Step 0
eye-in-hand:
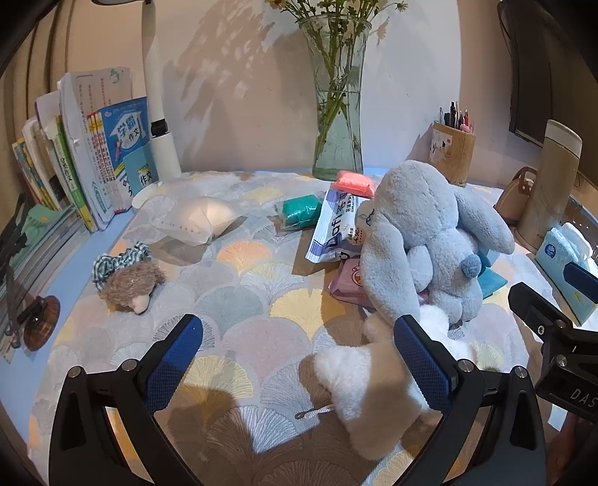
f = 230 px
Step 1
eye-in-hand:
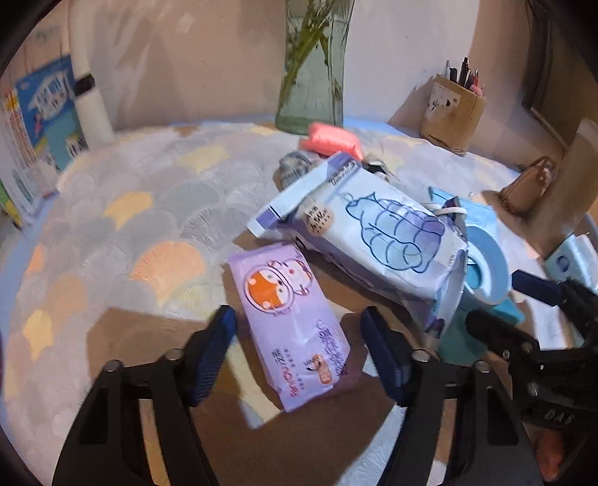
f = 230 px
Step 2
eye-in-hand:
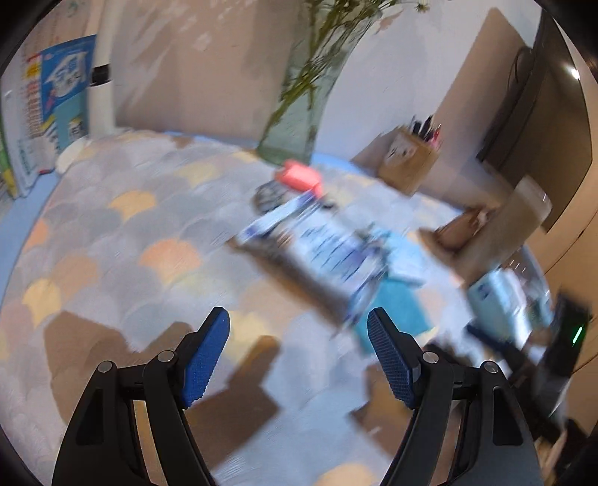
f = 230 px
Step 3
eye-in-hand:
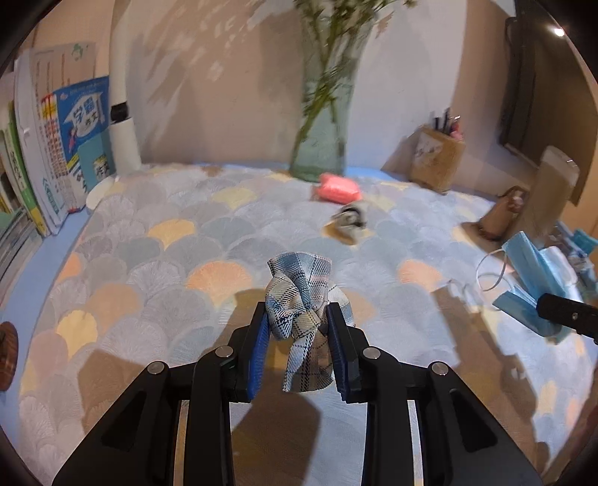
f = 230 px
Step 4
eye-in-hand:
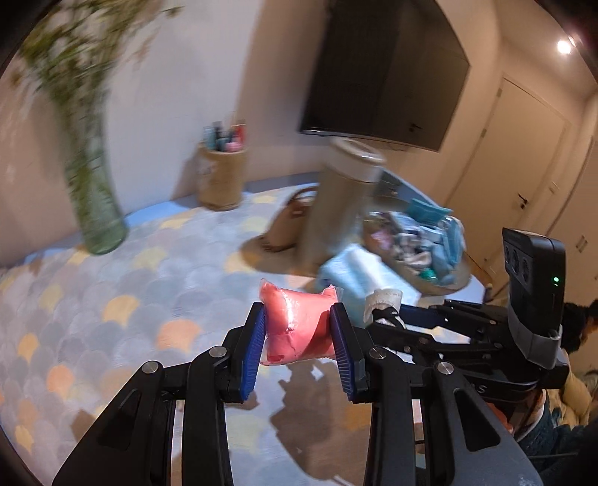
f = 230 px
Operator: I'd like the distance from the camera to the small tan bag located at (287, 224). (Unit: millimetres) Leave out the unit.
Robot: 335
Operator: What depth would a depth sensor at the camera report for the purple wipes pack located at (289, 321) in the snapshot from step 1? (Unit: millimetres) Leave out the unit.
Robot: 102
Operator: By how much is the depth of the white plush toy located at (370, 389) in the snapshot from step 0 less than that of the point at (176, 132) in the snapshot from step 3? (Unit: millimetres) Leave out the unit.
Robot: 236
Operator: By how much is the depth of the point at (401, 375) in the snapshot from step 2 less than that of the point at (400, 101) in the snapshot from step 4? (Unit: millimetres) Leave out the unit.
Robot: 431
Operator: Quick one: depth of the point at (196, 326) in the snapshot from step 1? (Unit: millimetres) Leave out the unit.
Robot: 114
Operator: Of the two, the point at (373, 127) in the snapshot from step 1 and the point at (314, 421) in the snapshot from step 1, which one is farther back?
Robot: point at (373, 127) in the snapshot from step 1
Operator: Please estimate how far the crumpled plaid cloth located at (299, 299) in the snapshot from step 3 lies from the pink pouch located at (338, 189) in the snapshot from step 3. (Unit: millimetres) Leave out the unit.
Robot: 196
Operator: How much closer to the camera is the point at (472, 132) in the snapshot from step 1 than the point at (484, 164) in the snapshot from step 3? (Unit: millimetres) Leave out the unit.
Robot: 176
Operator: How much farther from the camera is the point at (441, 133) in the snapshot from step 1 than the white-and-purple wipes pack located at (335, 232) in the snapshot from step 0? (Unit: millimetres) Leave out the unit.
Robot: 87
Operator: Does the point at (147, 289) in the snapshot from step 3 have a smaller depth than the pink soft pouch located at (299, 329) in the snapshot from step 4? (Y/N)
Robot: N
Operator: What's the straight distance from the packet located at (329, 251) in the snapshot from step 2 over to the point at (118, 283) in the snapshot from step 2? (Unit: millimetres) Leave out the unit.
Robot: 180
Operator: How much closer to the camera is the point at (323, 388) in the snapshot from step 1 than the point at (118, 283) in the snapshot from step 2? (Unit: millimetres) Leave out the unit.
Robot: 58
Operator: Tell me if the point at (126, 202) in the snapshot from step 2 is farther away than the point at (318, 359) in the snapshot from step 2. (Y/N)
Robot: Y
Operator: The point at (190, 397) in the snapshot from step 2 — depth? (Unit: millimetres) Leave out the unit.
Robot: 61
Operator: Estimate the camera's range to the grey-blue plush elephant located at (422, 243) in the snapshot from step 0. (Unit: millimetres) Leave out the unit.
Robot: 145
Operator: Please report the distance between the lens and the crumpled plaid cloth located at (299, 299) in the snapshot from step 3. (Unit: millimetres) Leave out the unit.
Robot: 118
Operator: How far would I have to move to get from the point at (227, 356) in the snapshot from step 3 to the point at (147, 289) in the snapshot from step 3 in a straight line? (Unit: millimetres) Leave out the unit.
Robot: 134
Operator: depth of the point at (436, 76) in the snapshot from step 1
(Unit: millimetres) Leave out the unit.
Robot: 241
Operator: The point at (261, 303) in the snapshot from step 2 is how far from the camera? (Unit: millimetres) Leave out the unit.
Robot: 184
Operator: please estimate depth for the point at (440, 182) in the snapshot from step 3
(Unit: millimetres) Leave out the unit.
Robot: 362
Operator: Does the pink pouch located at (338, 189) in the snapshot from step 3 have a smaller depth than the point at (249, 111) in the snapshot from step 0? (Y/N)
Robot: Y
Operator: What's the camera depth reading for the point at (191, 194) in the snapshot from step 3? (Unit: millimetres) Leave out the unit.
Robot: 277
